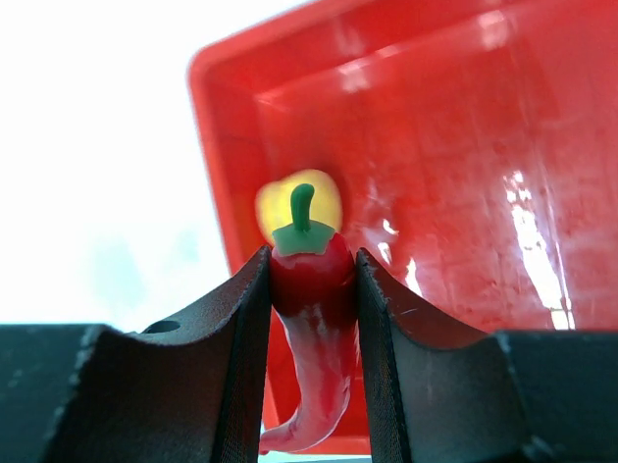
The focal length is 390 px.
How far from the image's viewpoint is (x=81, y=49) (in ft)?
1.302

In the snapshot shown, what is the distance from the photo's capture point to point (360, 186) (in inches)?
12.24

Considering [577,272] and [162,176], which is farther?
[162,176]

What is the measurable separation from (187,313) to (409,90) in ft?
0.865

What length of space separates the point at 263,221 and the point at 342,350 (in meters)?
0.168

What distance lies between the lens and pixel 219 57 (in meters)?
0.272

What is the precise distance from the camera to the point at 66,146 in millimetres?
416

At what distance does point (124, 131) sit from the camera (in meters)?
0.388

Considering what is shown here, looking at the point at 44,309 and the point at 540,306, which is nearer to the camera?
the point at 540,306

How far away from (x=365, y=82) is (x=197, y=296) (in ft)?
0.820

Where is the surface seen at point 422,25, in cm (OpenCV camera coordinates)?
(8.2, -14.9, 27.4)

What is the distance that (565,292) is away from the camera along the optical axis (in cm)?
26.9

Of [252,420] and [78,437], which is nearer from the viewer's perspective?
[78,437]

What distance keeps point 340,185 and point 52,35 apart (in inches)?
14.10

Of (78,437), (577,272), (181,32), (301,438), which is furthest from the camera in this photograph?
(181,32)

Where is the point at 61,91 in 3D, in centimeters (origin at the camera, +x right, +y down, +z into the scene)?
(-26.5, -15.0, 41.1)

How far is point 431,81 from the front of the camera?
28.6cm

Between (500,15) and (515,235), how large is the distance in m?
0.157

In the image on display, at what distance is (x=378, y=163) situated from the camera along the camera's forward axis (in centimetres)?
30.5

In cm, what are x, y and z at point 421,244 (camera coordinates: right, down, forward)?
(8.8, 1.0, 30.0)

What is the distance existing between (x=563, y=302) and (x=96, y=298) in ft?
1.458

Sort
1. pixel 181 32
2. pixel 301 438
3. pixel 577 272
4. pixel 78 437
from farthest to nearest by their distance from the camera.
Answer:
pixel 181 32, pixel 577 272, pixel 301 438, pixel 78 437

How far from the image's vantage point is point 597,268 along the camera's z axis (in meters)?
0.262
